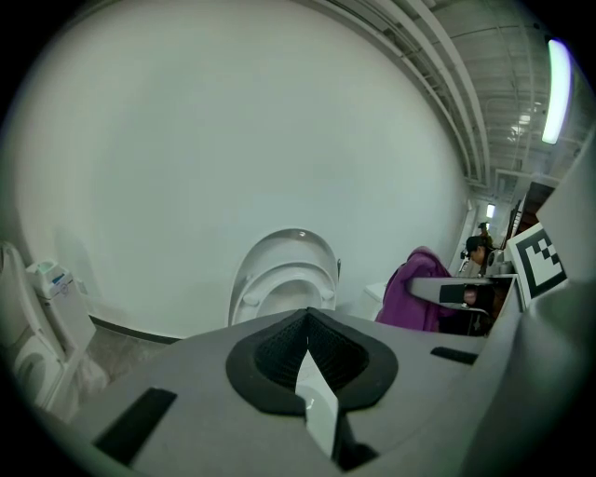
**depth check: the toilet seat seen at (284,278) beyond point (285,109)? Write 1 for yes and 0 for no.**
0

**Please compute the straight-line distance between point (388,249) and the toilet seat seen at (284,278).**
109.0 centimetres

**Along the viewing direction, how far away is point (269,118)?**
55.4 centimetres

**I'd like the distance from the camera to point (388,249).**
114.2 centimetres

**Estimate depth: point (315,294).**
51.3 centimetres

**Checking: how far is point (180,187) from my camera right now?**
49.9 centimetres

